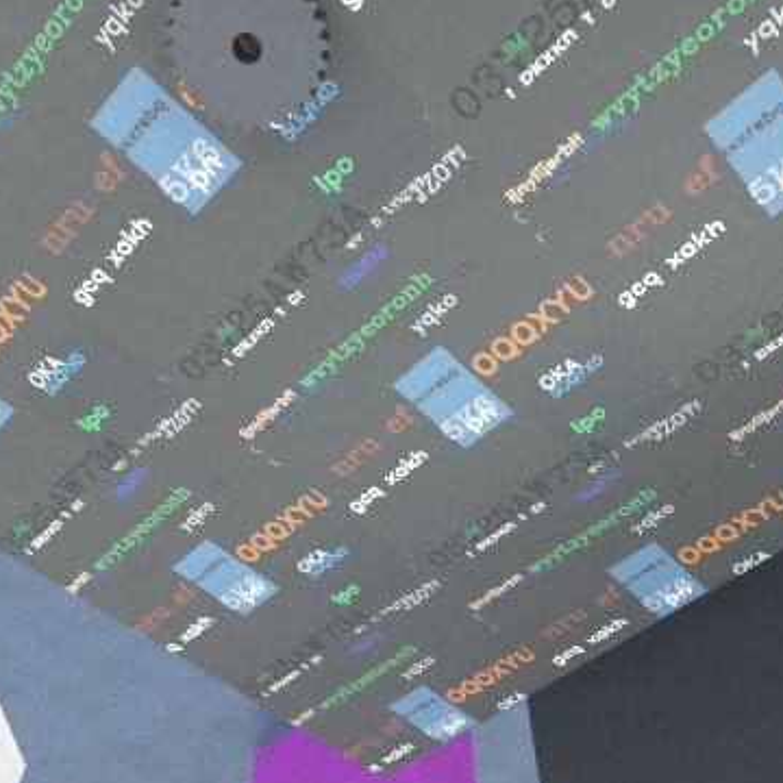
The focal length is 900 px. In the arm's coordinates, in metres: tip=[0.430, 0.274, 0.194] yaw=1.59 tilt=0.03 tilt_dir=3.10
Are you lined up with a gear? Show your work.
Gear: pixel (259, 11)
Spot straight below the gripper: (402, 90)
Offset right in the picture ~ -0.045 m
Offset up in the picture ~ 0.027 m
Picture right, in the arm's axes = (cos(yaw), sin(yaw)) = (cos(1.59), sin(1.59)) = (-0.019, 1.000)
Picture up, in the arm's axes = (-sin(yaw), cos(yaw)) = (-1.000, -0.019)
Move = offset right * picture right + offset up * picture up = -0.045 * (-0.019, 1.000) + 0.027 * (-1.000, -0.019) = (-0.026, -0.046) m
New position = tip + move = (0.430, 0.274) + (-0.026, -0.046) = (0.404, 0.228) m
Distance to move = sqrt((-0.026)**2 + (-0.046)**2) = 0.053 m
Lined up (within 0.02 m)? 0.053 >= 0.02, so no
